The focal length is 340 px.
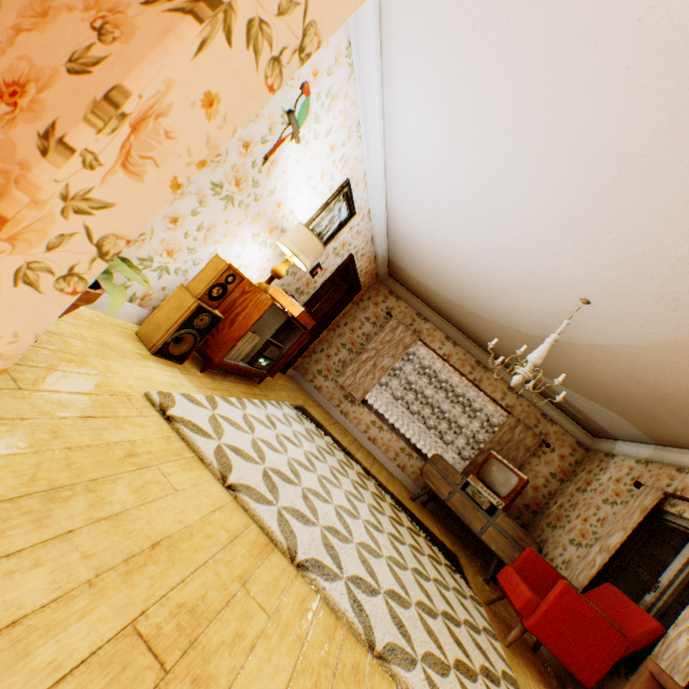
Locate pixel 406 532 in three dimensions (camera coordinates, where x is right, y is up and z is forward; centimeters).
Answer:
(72, -219, 401)

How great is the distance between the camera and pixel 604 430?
604 centimetres

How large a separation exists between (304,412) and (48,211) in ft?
16.0

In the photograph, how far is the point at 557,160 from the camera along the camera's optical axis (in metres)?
2.61

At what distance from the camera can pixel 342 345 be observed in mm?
7809

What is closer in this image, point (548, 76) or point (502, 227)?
point (548, 76)

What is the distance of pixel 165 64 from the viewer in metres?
0.78

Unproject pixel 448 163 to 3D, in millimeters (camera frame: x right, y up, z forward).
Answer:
(1051, 1836, 3486)

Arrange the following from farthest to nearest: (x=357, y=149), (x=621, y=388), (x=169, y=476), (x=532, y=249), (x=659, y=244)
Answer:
(x=621, y=388), (x=357, y=149), (x=532, y=249), (x=659, y=244), (x=169, y=476)

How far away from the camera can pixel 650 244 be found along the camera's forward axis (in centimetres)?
260

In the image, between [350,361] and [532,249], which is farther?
[350,361]

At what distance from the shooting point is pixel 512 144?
277 cm

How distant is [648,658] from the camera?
2416 millimetres

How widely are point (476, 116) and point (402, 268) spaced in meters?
4.12

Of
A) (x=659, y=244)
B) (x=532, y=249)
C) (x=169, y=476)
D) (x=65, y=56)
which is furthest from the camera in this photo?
(x=532, y=249)

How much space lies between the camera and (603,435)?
627 centimetres

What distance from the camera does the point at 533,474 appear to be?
6793 mm

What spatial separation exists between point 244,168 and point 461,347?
5856 mm

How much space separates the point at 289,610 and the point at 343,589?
1.74 feet

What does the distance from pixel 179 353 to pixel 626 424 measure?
6.29 m

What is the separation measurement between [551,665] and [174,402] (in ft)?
17.0

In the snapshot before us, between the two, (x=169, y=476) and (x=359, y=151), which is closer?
(x=169, y=476)

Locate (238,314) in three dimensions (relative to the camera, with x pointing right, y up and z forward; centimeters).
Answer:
(-103, 29, 334)
